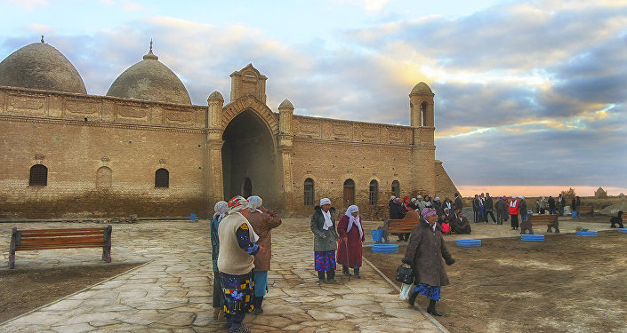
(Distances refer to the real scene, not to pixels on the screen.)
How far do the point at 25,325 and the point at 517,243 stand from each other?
1292cm

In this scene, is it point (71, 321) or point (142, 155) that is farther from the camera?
point (142, 155)

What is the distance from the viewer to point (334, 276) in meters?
8.04

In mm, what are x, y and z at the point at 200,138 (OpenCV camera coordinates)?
(-6197, -1561, 23203)

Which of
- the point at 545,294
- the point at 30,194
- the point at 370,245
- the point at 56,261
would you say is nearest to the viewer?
the point at 545,294

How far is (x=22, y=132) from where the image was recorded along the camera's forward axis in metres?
19.5

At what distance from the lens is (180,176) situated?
74.2 feet

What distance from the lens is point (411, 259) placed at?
19.6 feet

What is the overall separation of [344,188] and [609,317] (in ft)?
71.5

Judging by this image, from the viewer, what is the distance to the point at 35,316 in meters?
5.44

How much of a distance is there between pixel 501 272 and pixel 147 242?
32.0ft

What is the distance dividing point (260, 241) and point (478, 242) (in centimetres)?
911

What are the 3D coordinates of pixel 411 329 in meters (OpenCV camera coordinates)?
(1.17, 1.94, 5.05)

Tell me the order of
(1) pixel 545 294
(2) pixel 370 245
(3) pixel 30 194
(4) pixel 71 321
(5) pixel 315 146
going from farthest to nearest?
(5) pixel 315 146 → (3) pixel 30 194 → (2) pixel 370 245 → (1) pixel 545 294 → (4) pixel 71 321

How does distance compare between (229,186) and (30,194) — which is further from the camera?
(229,186)

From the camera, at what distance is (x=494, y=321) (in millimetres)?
5539

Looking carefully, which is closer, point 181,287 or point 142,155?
point 181,287

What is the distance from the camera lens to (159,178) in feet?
73.2

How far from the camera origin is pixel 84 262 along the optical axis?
30.1 ft

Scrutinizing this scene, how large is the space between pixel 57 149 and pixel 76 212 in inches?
123

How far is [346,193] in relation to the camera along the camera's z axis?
27469 mm

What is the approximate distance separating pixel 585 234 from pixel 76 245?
641 inches

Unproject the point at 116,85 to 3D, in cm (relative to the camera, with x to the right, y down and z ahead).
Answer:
(-1235, -508, 2656)
